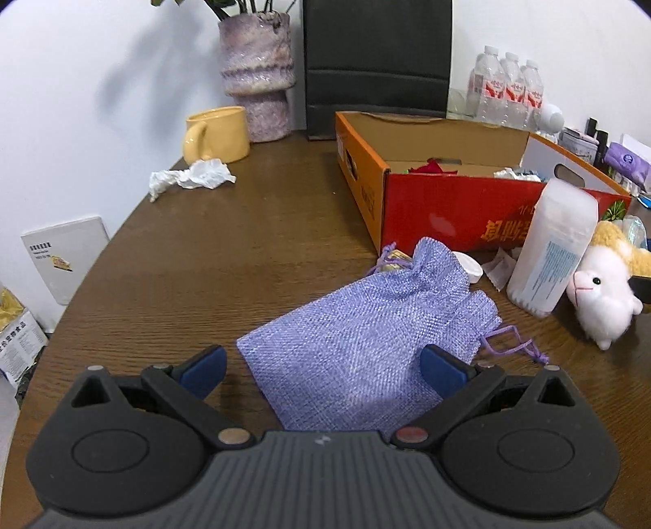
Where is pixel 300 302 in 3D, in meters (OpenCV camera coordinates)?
(-0.016, 0.020, 0.200)

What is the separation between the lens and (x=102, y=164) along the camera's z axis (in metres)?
0.577

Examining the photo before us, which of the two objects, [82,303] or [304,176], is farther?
[304,176]

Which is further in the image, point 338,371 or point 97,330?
point 97,330

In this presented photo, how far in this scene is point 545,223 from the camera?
0.466 feet

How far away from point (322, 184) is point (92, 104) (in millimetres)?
634

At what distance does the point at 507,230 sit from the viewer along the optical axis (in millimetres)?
221

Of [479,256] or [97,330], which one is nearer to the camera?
[97,330]

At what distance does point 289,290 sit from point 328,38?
0.441 metres

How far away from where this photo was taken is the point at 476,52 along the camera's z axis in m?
0.486

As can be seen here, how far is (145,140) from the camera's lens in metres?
0.565

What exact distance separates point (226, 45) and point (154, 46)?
0.750 ft

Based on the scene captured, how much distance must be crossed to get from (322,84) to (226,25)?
20.1 centimetres

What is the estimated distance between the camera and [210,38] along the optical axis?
44.6 cm

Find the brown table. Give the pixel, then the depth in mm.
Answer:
(204, 277), 223 mm

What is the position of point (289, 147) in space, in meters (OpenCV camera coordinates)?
(-0.057, -0.208, 0.473)

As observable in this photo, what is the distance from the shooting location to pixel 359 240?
0.832 feet

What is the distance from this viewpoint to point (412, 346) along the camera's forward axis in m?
0.152

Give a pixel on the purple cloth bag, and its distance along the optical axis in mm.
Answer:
(358, 350), 154 mm
